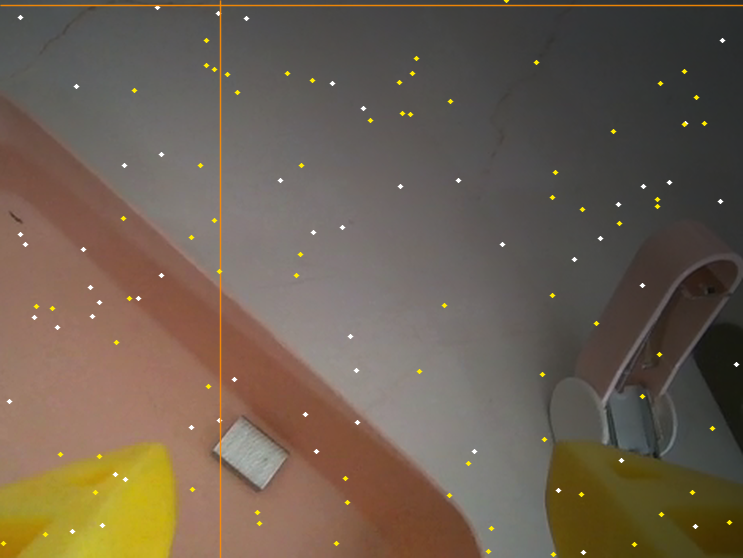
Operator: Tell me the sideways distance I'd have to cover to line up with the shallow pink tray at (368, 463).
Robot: 0.2 centimeters right.
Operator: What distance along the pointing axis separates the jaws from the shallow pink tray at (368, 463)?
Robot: Around 4.2 centimeters.
